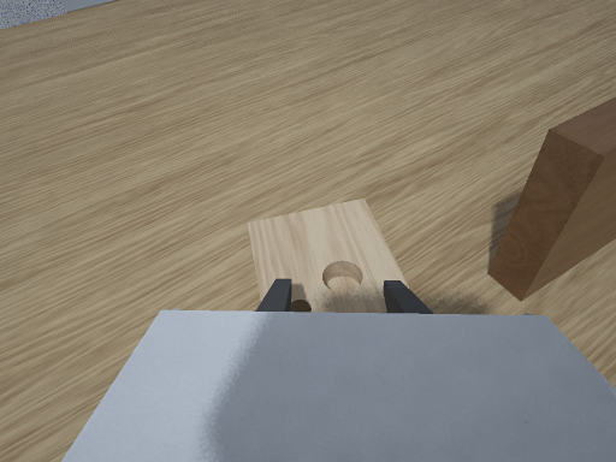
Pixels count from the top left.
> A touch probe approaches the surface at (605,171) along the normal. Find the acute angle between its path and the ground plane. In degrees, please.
0°.
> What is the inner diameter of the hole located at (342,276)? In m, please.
0.02 m.
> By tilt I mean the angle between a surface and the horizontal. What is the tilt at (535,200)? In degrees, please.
90°.
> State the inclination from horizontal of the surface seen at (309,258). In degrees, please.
0°.
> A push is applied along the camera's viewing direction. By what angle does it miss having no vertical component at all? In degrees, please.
46°.
